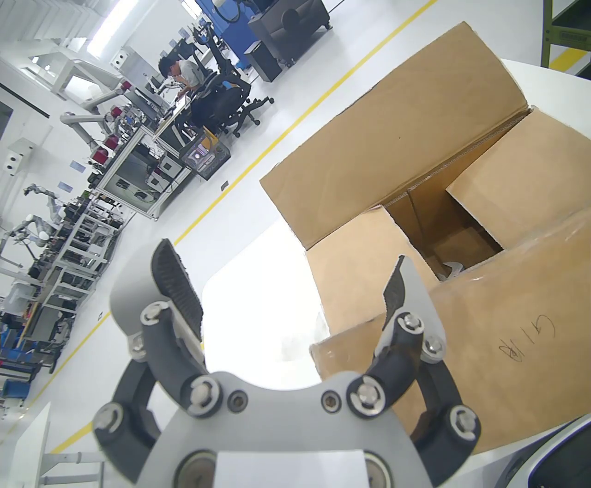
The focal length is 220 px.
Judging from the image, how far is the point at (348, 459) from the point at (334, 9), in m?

4.749 m

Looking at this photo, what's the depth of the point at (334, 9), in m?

3.060 m

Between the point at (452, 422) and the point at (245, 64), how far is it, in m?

5.317 m

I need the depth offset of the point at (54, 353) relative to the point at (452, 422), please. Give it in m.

3.537 m

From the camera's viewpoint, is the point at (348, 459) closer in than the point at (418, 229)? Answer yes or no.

Yes

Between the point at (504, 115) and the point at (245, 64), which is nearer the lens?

The point at (504, 115)

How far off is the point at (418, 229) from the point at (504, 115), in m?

0.167 m

